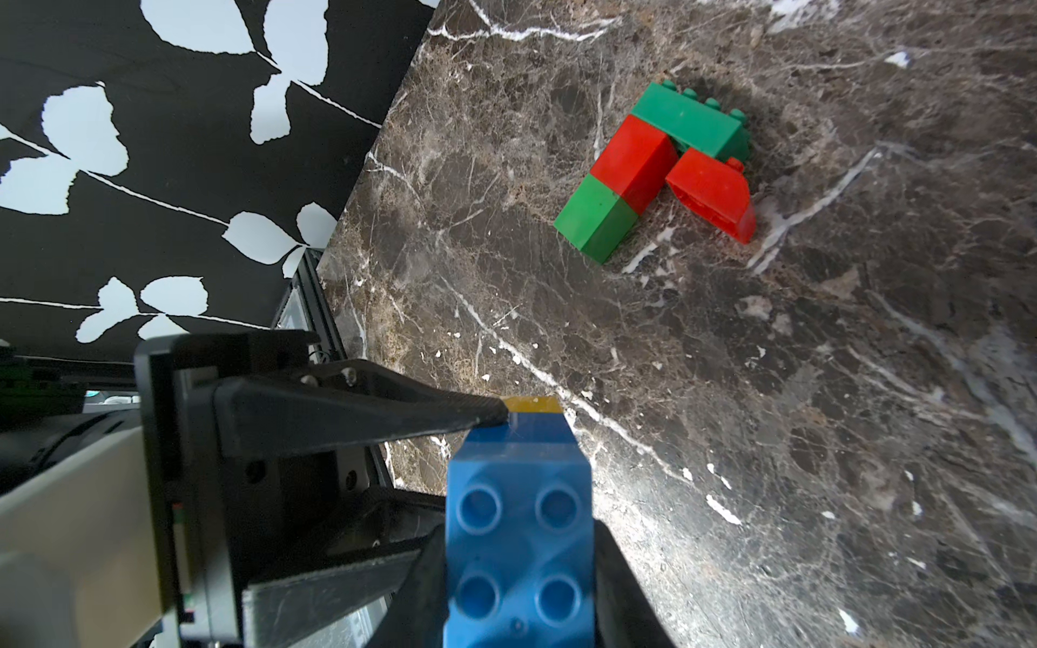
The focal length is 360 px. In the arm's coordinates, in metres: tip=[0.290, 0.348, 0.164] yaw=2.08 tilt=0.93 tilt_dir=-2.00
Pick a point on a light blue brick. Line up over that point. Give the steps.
Light blue brick: pixel (519, 560)
Where the gripper would land: (515, 540)
Error right in the image ≈ 0.012 m
Error up in the image ≈ 0.000 m
Image right, in the arm's axes = (cos(yaw), sin(yaw)) = (cos(2.08), sin(2.08)) = (-0.487, 0.873)
Image up, in the arm's axes = (-sin(yaw), cos(yaw)) = (-0.873, -0.487)
Move = error right × image right + error up × image up = 0.012 × (-0.487, 0.873) + 0.000 × (-0.873, -0.487) = (-0.006, 0.010) m
Target = tip + move = (0.290, 0.348) + (-0.006, 0.010) = (0.284, 0.358) m
Length of the move = √((-0.006)² + 0.010²) = 0.012 m
Lined up before moving (within 0.02 m)? 0.012 < 0.02, so yes
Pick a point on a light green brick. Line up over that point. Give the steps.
Light green brick: pixel (597, 216)
Where the gripper would land: (515, 540)
Error right in the image ≈ -0.024 m (as if seen from straight overhead; perspective puts the point's pixel right of the landing spot)
Error up in the image ≈ 0.147 m
Image right, in the arm's axes = (cos(yaw), sin(yaw)) = (cos(2.08), sin(2.08)) = (-0.487, 0.873)
Image up, in the arm's axes = (-sin(yaw), cos(yaw)) = (-0.873, -0.487)
Move = error right × image right + error up × image up = -0.024 × (-0.487, 0.873) + 0.147 × (-0.873, -0.487) = (-0.117, -0.093) m
Target = tip + move = (0.290, 0.348) + (-0.117, -0.093) = (0.173, 0.255) m
Length of the move = √((-0.117)² + (-0.093)²) = 0.149 m
Lined up before moving (within 0.02 m)? 0.149 ≥ 0.02, so no
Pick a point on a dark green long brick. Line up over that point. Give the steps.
Dark green long brick: pixel (689, 120)
Where the gripper would land: (515, 540)
Error right in the image ≈ 0.034 m
Error up in the image ≈ 0.180 m
Image right, in the arm's axes = (cos(yaw), sin(yaw)) = (cos(2.08), sin(2.08)) = (-0.487, 0.873)
Image up, in the arm's axes = (-sin(yaw), cos(yaw)) = (-0.873, -0.487)
Move = error right × image right + error up × image up = 0.034 × (-0.487, 0.873) + 0.180 × (-0.873, -0.487) = (-0.174, -0.058) m
Target = tip + move = (0.290, 0.348) + (-0.174, -0.058) = (0.116, 0.290) m
Length of the move = √((-0.174)² + (-0.058)²) = 0.183 m
Lined up before moving (within 0.02 m)? 0.183 ≥ 0.02, so no
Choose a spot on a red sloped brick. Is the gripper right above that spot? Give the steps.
Red sloped brick: pixel (709, 191)
Where the gripper would land: (515, 540)
Error right in the image ≈ 0.039 m
Error up in the image ≈ 0.139 m
Image right, in the arm's axes = (cos(yaw), sin(yaw)) = (cos(2.08), sin(2.08)) = (-0.487, 0.873)
Image up, in the arm's axes = (-sin(yaw), cos(yaw)) = (-0.873, -0.487)
Move = error right × image right + error up × image up = 0.039 × (-0.487, 0.873) + 0.139 × (-0.873, -0.487) = (-0.140, -0.034) m
Target = tip + move = (0.290, 0.348) + (-0.140, -0.034) = (0.150, 0.314) m
Length of the move = √((-0.140)² + (-0.034)²) = 0.144 m
Lined up (within 0.02 m)? 0.144 ≥ 0.02, so no
